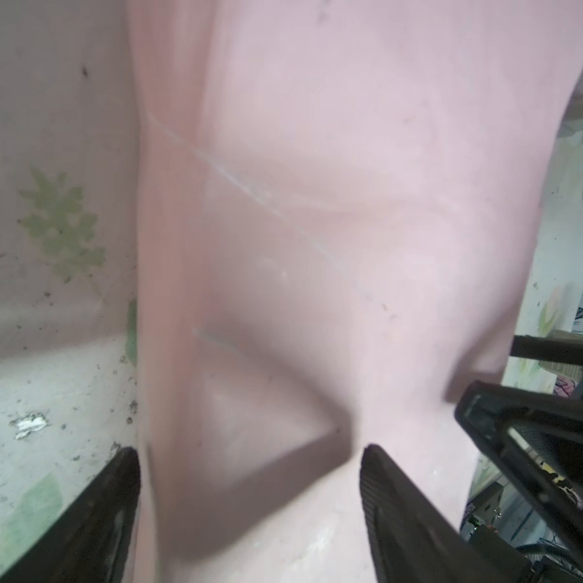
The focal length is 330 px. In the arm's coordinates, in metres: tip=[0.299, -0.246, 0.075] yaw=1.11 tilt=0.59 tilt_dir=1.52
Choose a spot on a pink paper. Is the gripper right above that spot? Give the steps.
Pink paper: at (349, 130)
Going straight down, the gripper lands at: (174, 371)
Gap right in the picture ≈ 0.011 m
Gap up in the picture ≈ 0.083 m
Picture right, in the arm's axes = (cos(yaw), sin(yaw)) = (cos(1.11), sin(1.11)) = (0.445, 0.896)
Picture up, in the arm's axes = (-sin(yaw), cos(yaw)) = (-0.896, 0.445)
Move = gap right * picture right + gap up * picture up = 0.011 * (0.445, 0.896) + 0.083 * (-0.896, 0.445) = (-0.069, 0.047) m
Goal = tip + move = (0.299, -0.246) + (-0.069, 0.047) = (0.230, -0.199) m
Length of the move = sqrt((-0.069)^2 + 0.047^2) = 0.083 m
Lined up (within 0.02 m)? 0.083 >= 0.02, so no
